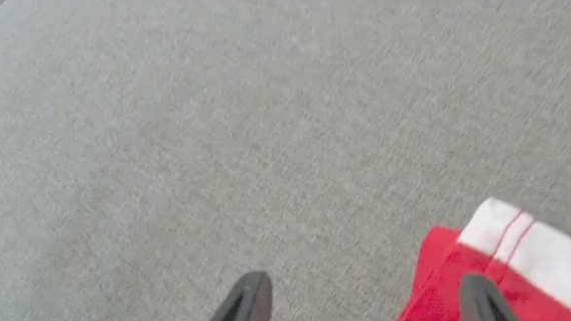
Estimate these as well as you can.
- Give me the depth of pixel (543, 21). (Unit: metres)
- 0.23 metres.
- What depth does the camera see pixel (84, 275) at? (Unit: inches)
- 11 inches.
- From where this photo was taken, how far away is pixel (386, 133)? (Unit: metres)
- 0.22 metres.
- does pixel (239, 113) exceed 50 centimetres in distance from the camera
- No.
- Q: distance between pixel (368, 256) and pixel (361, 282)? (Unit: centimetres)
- 1 centimetre.
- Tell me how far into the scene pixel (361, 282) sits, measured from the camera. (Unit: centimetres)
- 19 centimetres.
